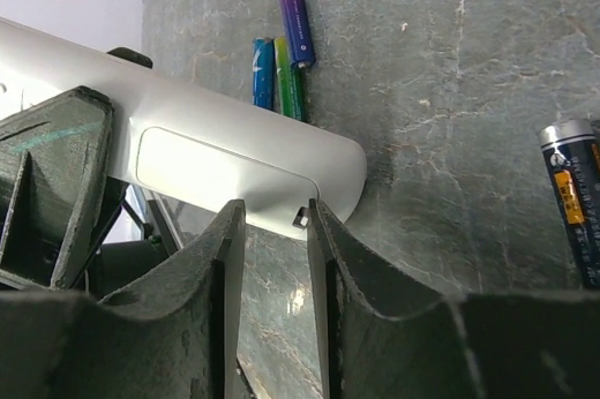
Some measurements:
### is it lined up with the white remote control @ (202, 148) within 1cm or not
no

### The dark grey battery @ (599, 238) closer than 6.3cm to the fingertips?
no

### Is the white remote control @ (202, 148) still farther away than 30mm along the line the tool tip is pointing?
no

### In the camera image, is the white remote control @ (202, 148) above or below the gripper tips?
above

